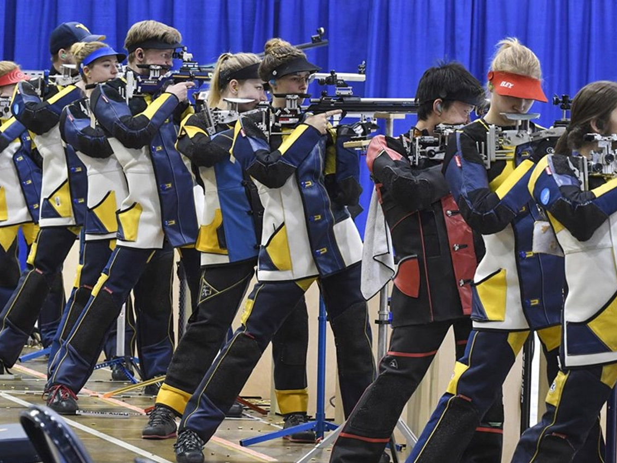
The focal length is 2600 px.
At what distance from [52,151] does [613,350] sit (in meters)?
6.87

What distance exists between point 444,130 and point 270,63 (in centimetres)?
167

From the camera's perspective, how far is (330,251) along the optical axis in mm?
10133

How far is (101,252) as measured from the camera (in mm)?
12877

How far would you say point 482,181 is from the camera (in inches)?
328

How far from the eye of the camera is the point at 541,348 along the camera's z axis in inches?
360

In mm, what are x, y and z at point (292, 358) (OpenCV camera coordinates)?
(-73, 560, 11453)

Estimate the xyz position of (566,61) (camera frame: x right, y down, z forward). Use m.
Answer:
(2.16, -1.42, 21.73)

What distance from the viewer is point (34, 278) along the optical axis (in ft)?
46.1

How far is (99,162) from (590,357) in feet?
17.8

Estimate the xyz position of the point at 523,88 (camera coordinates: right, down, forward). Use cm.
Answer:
(71, -47, 851)

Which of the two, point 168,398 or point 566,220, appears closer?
point 566,220

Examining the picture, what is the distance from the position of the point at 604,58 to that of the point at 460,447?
13752 millimetres

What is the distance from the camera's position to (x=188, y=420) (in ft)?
33.5

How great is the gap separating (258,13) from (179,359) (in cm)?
1080

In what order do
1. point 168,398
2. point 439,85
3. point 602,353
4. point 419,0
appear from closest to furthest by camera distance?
1. point 602,353
2. point 439,85
3. point 168,398
4. point 419,0

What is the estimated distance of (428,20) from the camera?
70.3ft

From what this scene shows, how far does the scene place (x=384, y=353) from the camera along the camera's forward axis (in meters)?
10.2

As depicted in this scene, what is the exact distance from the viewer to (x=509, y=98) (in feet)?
28.1

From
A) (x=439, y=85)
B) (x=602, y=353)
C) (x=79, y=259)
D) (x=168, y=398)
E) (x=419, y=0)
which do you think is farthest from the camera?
(x=419, y=0)

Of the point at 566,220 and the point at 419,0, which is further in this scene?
the point at 419,0

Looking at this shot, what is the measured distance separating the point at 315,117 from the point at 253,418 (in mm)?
2805

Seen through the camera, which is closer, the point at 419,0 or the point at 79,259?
the point at 79,259
